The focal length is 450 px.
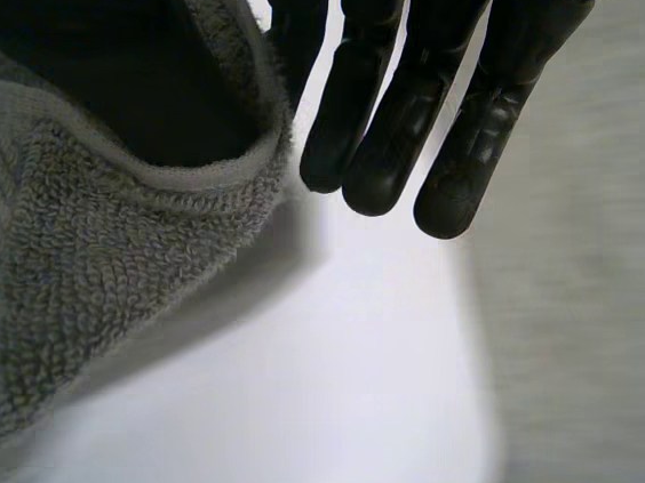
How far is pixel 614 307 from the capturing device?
520 mm

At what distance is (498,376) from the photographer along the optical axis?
0.606 meters

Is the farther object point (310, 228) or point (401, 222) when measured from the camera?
point (401, 222)

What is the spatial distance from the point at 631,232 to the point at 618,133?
109 mm

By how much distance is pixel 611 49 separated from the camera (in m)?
0.481

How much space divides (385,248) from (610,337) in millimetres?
280

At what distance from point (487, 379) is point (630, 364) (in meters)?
0.164

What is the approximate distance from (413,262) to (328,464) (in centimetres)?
25.8

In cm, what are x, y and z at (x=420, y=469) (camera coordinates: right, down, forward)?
(9.9, 23.1, 46.5)

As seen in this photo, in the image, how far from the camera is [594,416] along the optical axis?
54.9cm

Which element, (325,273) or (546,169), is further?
(546,169)

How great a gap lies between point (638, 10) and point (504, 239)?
0.277 metres

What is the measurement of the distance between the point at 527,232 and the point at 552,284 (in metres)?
0.069

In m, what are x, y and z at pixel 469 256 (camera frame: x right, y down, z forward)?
(0.193, 0.019, 0.601)

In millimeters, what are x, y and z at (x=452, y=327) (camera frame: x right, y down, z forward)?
(168, 111, 594)

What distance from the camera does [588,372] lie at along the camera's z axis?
1.789ft

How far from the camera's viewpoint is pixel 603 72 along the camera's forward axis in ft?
1.602

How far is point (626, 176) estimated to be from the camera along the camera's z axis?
0.493m

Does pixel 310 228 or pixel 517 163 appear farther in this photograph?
pixel 517 163

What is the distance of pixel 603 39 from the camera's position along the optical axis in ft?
1.587

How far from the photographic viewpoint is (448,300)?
23.64 inches
